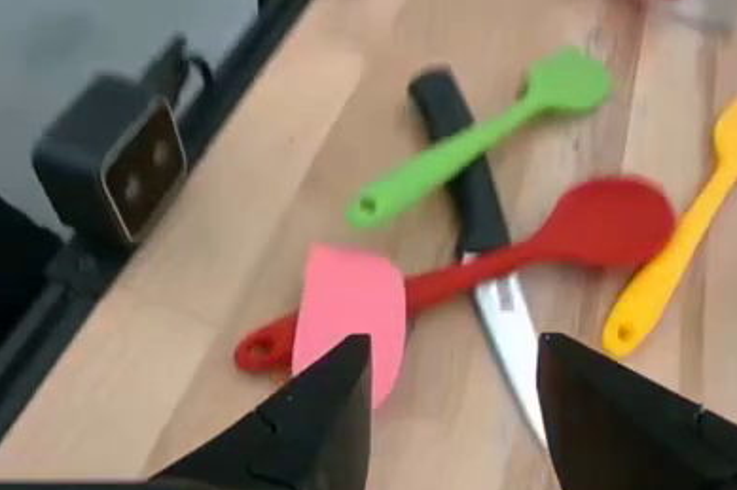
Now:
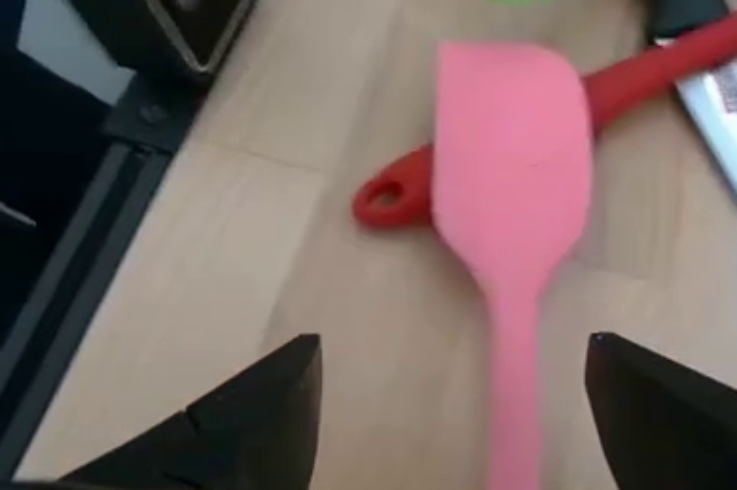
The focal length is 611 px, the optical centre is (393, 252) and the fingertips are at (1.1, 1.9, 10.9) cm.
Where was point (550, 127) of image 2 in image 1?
[380, 313]
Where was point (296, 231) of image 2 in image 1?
[189, 367]
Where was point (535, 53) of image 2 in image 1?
[375, 260]
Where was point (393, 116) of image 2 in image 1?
[271, 288]
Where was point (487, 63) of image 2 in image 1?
[342, 263]
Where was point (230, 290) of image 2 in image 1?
[132, 408]
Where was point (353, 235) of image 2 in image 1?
[233, 374]
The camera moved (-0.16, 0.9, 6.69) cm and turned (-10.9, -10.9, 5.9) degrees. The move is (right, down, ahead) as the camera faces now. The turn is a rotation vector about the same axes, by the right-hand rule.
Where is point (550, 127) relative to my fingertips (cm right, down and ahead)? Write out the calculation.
Match in image 1: (380, 313)
Lens distortion: small
Corrected for the turn = (380, 313) rotated by (10.9, 10.9, -5.9) degrees = (498, 191)
Shift in y = 191 - 127 = 64 px
Pixels from centre = 191 - 252 = -61 px
Depth = (focal length * move down - pixels from centre * move ahead) / shift = (611 * 0.9 - (-61) * 6.69) / 64 = (549.9 - (-408.09)) / 64 = 957.99 / 64 = 15.0 cm
Right of the camera = (x - centre x) * depth / focal length = (550 - 393) * 15.0 / 611 = 3.9 cm
Down from the camera = (y - centre y) * depth / focal length = (127 - 252) * 15.0 / 611 = -3.1 cm
From the fingertips = (right, down, depth) - fingertips = (3.9, -3.1, 15.0) - (1.1, 1.9, 10.9) = (2.8, -5.0, 4.1) cm
Would closing now pinch that exact spot? no
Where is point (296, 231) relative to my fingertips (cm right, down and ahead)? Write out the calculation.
Match in image 1: (189, 367)
Lens distortion: small
Corrected for the turn = (189, 367) rotated by (10.9, 10.9, -5.9) degrees = (321, 260)
Shift in y = 260 - 231 = 29 px
Pixels from centre = 260 - 252 = 8 px
Depth = (focal length * move down - pixels from centre * move ahead) / shift = (611 * 0.9 - 8 * 6.69) / 29 = (549.9 - 53.52) / 29 = 496.38 / 29 = 17.1 cm
Right of the camera = (x - centre x) * depth / focal length = (296 - 393) * 17.1 / 611 = -2.7 cm
Down from the camera = (y - centre y) * depth / focal length = (231 - 252) * 17.1 / 611 = -0.6 cm
From the fingertips = (right, down, depth) - fingertips = (-2.7, -0.6, 17.1) - (1.1, 1.9, 10.9) = (-3.8, -2.5, 6.2) cm
Would closing now pinch that exact spot? no
